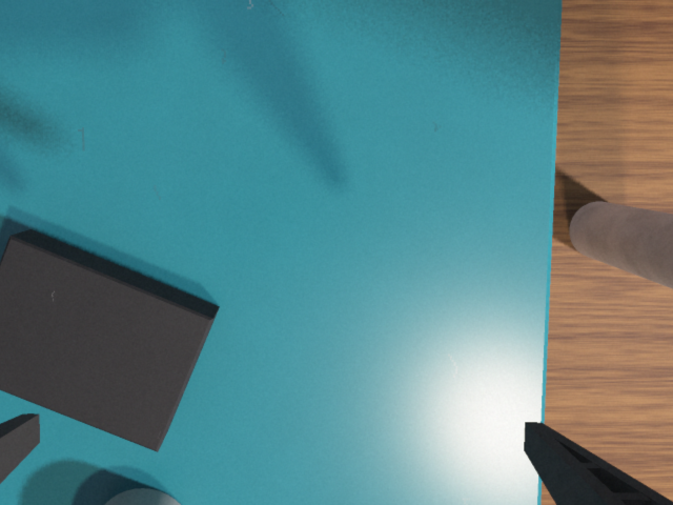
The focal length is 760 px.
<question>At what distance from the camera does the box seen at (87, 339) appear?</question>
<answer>Depth: 0.240 metres.</answer>
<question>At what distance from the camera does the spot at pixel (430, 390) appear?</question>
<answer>Depth: 0.268 metres.</answer>
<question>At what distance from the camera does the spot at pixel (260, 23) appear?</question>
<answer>Depth: 0.249 metres.</answer>
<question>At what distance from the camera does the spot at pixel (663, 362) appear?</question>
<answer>Depth: 1.246 metres.</answer>
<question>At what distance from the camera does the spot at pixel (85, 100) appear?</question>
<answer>Depth: 0.250 metres.</answer>
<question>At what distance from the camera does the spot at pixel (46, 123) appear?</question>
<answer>Depth: 0.251 metres.</answer>
